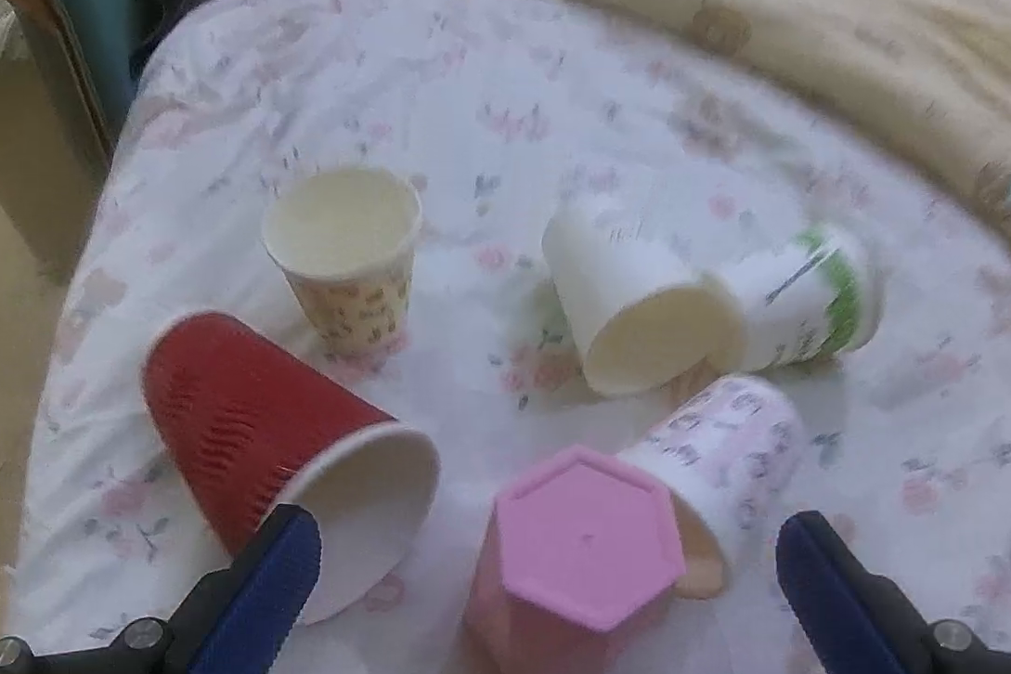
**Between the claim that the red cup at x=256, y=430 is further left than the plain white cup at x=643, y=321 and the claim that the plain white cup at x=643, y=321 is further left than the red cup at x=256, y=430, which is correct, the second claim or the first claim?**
The first claim

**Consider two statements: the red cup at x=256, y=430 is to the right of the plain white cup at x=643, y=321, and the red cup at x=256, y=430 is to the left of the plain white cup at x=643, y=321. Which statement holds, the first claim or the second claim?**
The second claim

